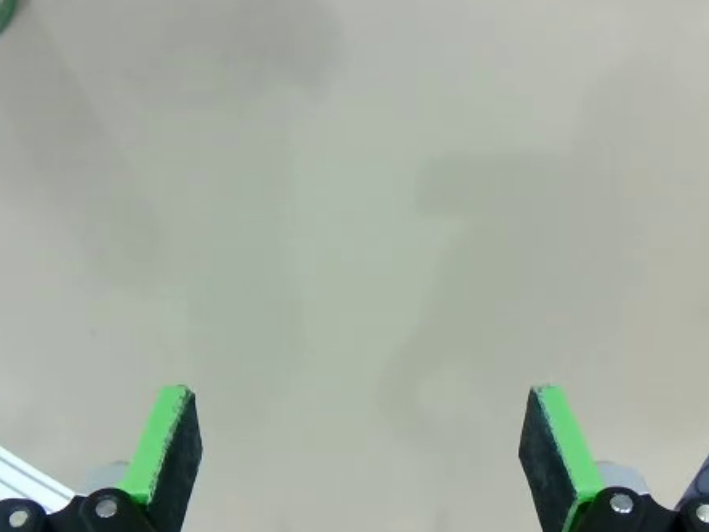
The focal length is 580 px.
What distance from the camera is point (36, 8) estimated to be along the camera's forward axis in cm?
31.0

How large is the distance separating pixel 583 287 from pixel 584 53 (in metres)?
0.14

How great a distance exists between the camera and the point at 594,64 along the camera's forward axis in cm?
30.4

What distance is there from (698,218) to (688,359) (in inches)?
3.61

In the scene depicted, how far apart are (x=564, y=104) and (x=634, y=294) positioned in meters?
0.12

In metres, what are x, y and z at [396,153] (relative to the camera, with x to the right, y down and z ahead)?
(0.023, -0.062, 0.318)

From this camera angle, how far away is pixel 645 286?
325 millimetres

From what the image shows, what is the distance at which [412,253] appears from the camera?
32.7 centimetres

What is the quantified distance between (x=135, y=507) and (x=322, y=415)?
0.26m

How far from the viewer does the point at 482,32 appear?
30.4 centimetres

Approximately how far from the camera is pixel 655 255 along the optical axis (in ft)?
1.05

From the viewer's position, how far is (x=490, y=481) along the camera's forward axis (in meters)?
0.35

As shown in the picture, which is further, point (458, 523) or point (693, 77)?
point (458, 523)

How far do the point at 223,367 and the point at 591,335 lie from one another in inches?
8.81

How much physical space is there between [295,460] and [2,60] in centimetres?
32.3

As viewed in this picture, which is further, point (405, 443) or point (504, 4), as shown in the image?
point (405, 443)

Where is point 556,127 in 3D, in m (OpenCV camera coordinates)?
(0.114, -0.078, 0.311)

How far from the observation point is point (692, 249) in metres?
0.32

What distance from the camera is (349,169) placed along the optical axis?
0.32 m

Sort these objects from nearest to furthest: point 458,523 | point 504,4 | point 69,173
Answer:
point 504,4 < point 69,173 < point 458,523

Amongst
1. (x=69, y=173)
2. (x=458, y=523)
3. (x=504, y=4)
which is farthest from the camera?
(x=458, y=523)

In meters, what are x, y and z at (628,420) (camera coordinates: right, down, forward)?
(0.177, 0.101, 0.341)
